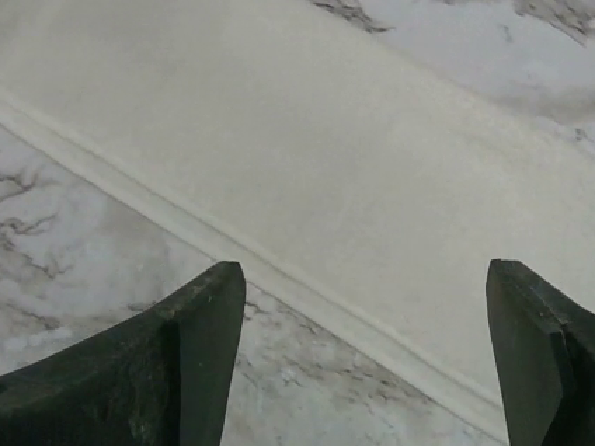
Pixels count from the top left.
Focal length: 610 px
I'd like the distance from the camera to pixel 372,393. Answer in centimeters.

~30.9 centimeters

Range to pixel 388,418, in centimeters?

~30.5 centimeters

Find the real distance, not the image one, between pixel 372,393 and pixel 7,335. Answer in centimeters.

~19.3 centimeters

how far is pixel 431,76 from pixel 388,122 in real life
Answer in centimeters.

~4.1 centimeters

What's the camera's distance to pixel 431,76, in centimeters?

~35.7 centimeters

